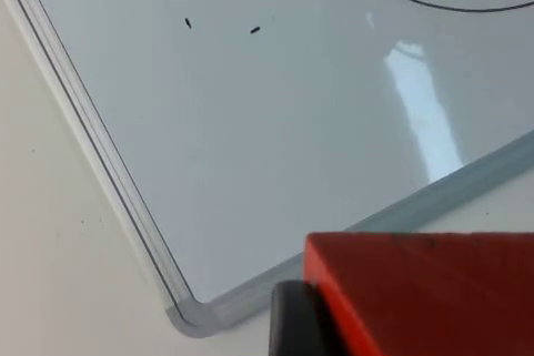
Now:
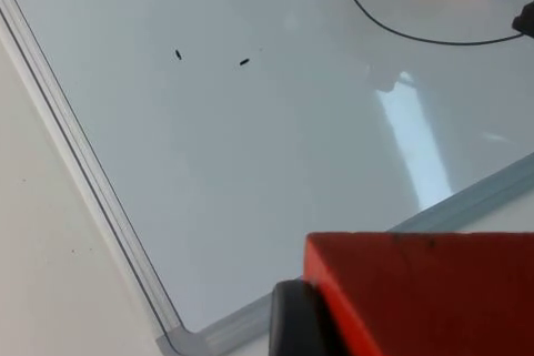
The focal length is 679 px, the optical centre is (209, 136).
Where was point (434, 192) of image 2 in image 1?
[444, 163]
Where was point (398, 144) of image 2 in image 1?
[410, 115]
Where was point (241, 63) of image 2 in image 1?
[251, 32]
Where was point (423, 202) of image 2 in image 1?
[432, 172]
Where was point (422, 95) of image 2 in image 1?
[435, 65]
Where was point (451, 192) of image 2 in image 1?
[461, 163]
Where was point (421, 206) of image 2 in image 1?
[429, 177]
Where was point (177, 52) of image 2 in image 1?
[186, 21]
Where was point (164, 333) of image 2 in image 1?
[174, 304]
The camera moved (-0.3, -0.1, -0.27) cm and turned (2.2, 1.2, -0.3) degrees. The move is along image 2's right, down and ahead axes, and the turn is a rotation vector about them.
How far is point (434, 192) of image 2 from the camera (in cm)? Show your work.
Match in image 1: (444, 163)
Lens distortion: small
With the camera's turn undone = (444, 163) rotated by (-2.2, -1.2, 0.3) degrees = (428, 190)
Parallax in x = 428 − 434 = -6 px, too small to triangulate
Estimated depth ≈ 39.4 cm
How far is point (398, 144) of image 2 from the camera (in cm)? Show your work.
Match in image 1: (410, 115)
Lens distortion: small
With the camera's turn undone = (410, 115) rotated by (-2.2, -1.2, 0.3) degrees = (395, 142)
Parallax in x = 395 − 398 = -3 px, too small to triangulate
Estimated depth ≈ 39.5 cm
